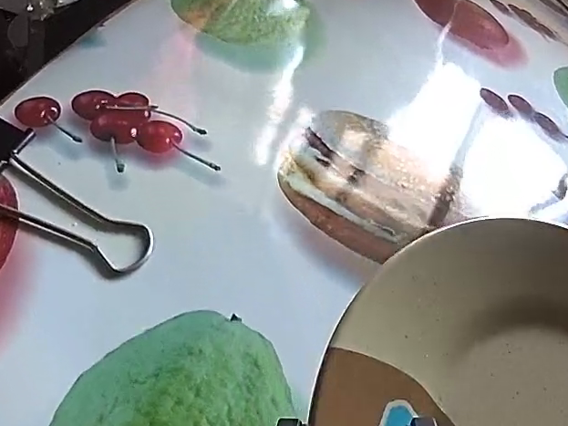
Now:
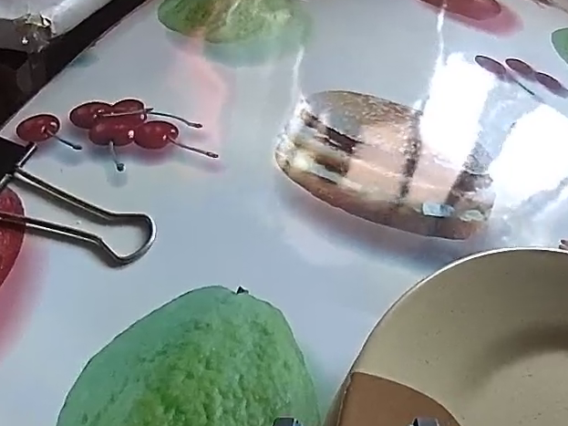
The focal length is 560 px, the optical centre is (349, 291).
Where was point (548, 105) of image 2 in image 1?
[543, 148]
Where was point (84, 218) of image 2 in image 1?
[80, 221]
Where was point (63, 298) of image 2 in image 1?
[55, 307]
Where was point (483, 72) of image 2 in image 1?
[485, 106]
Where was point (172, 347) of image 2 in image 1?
[164, 371]
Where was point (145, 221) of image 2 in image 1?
[143, 232]
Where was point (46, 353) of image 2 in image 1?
[36, 364]
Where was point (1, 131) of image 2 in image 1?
out of view
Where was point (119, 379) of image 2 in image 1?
[109, 400]
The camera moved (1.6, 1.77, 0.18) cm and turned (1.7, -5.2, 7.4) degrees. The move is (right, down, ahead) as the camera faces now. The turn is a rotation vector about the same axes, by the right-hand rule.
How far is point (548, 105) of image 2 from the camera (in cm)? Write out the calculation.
Match in image 1: (543, 148)
Lens distortion: too large to triangulate
Estimated depth ≈ 30.0 cm
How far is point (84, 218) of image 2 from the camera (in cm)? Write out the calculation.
Match in image 1: (80, 221)
Lens distortion: too large to triangulate
Estimated depth ≈ 17.8 cm
